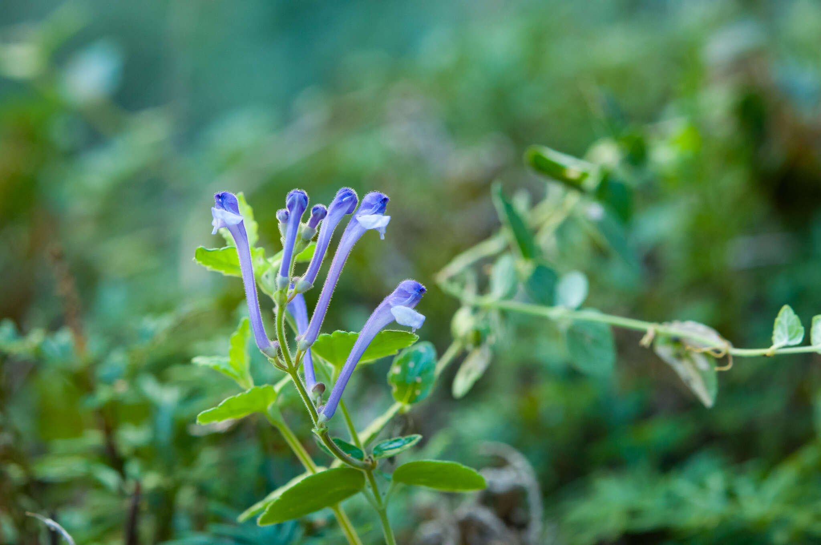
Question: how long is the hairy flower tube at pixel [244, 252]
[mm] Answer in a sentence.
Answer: The overall length of the hairy flower tube at pixel [244, 252] works out to 22 mm.

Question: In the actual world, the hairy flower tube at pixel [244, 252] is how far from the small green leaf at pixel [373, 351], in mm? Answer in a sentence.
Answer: In the real scene, the hairy flower tube at pixel [244, 252] and the small green leaf at pixel [373, 351] are separated by 22 mm, point to point.

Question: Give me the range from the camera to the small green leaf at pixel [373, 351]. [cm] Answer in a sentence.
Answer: From the viewpoint of this photo, the small green leaf at pixel [373, 351] is 10.7 cm away.

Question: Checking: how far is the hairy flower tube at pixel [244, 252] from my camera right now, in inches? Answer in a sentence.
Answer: The hairy flower tube at pixel [244, 252] sits 4.0 in from the camera.

